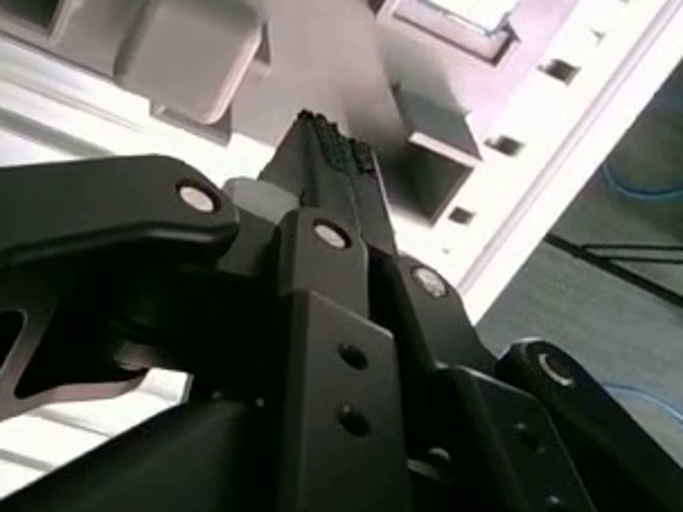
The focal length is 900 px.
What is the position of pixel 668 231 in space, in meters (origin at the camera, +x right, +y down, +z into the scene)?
(0.541, -0.042, 1.541)

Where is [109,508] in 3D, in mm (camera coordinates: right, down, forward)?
(-18, 20, 70)

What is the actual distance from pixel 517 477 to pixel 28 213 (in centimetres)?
5.7

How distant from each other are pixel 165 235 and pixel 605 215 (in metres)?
1.478

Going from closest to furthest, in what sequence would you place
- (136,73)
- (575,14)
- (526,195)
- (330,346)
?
(330,346) < (136,73) < (575,14) < (526,195)

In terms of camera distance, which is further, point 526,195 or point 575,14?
point 526,195

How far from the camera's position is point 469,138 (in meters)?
0.367

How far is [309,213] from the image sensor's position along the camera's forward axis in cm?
12.4

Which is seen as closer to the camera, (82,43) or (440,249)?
(82,43)

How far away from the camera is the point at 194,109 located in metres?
0.218

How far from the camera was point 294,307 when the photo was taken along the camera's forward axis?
9.8cm

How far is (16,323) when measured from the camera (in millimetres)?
95

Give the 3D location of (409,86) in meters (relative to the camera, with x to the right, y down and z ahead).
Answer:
(0.028, -0.070, 0.375)

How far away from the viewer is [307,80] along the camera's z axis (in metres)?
0.367

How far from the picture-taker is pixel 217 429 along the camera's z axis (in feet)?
0.277

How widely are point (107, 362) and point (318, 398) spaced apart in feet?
0.116

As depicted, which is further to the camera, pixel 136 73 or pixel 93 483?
pixel 136 73

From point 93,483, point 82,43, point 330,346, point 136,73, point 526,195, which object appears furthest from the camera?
point 526,195

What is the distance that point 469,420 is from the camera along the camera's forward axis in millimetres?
97

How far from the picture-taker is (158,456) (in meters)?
0.078

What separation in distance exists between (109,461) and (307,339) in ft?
0.085

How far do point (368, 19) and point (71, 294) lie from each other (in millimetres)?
277
